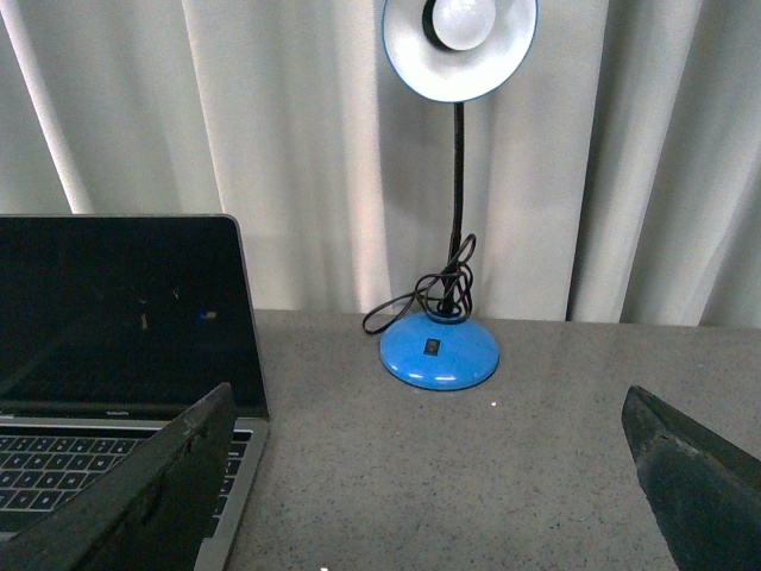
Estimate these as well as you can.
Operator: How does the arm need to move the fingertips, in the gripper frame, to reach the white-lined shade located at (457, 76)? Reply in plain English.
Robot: Approximately 52 millimeters right, 29 millimeters up and 342 millimeters forward.
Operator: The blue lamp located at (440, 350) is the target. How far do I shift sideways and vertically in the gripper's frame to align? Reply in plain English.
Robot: In the gripper's own frame, pointing the fingers straight at the blue lamp located at (440, 350) calls for a shift of 56 millimeters right and 248 millimeters down.
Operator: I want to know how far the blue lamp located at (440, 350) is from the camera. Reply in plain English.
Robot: Approximately 522 millimeters.
